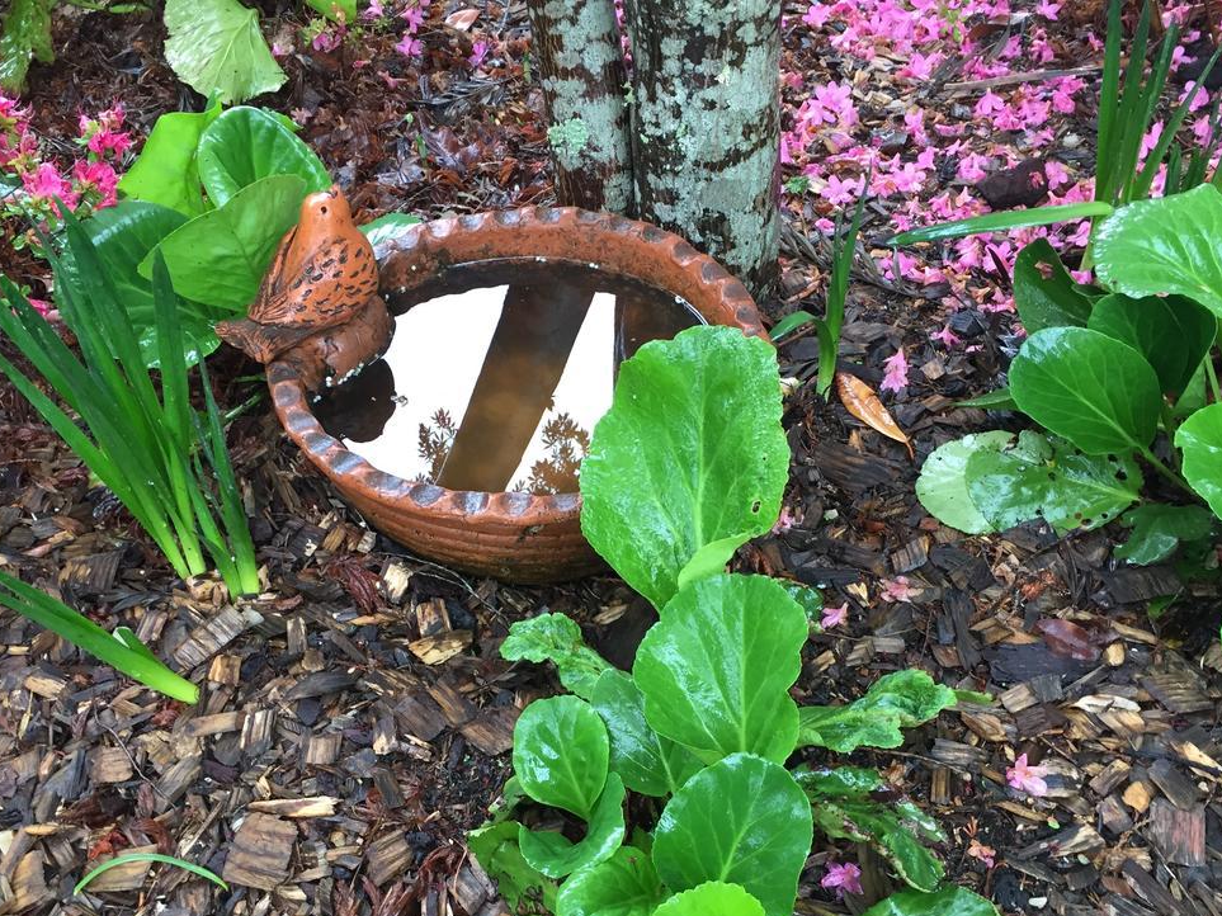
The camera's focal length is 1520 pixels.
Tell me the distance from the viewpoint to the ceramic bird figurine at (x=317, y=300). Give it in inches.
41.5 in
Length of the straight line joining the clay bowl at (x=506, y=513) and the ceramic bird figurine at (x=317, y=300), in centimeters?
22.2 cm
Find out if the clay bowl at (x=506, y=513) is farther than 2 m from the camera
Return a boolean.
false
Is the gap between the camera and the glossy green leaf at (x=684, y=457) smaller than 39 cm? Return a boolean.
false
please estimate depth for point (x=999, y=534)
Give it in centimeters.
109.7 cm
